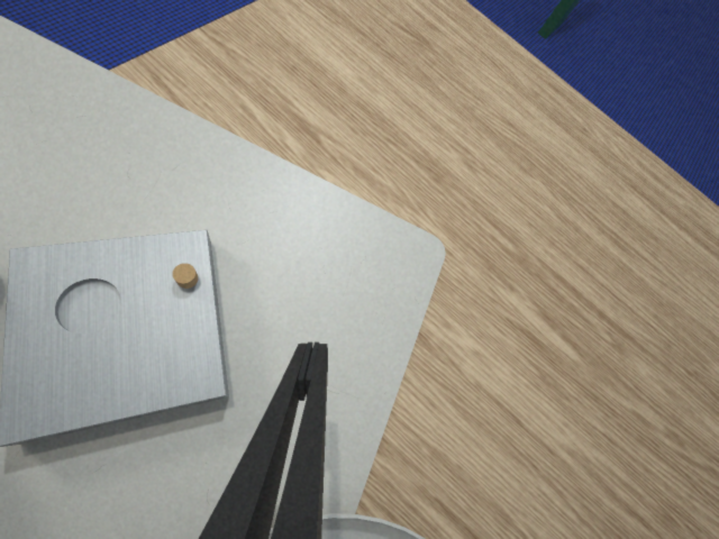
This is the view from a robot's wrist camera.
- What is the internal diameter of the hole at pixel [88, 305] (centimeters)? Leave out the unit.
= 3.1
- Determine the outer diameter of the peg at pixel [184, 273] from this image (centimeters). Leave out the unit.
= 1.2
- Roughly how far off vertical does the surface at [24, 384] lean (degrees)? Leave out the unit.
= 90
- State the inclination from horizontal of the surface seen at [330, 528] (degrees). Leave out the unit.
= 27
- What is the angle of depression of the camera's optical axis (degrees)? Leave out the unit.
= 65
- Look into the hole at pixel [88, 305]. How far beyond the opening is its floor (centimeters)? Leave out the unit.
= 0.3
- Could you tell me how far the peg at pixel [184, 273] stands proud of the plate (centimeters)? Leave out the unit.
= 1.0
